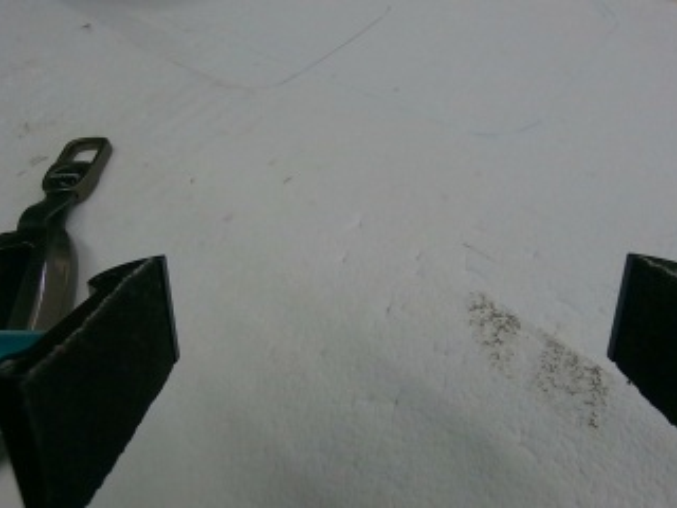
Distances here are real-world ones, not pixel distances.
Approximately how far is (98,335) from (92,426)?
0.013 m

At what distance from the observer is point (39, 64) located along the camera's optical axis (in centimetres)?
28.6

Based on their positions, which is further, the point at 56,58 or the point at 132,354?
the point at 56,58

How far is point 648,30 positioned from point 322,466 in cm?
31.3

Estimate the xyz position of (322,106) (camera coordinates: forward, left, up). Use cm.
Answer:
(24.2, 0.8, 7.8)

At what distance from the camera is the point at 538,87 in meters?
0.245

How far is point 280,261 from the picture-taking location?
0.180 m

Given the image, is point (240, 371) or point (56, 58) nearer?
point (240, 371)

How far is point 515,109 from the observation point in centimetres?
23.3

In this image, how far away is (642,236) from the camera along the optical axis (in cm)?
17.9

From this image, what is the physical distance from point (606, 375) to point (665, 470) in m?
0.029

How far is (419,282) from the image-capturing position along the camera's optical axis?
0.170 meters

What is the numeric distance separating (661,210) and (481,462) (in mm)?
132

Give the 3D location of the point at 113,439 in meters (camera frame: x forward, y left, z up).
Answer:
(0.072, 0.035, -0.029)

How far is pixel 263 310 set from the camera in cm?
16.6

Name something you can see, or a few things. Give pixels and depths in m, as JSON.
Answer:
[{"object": "dark fob", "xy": [22, 263], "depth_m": 0.165}]

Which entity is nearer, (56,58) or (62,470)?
(62,470)

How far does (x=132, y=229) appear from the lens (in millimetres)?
194
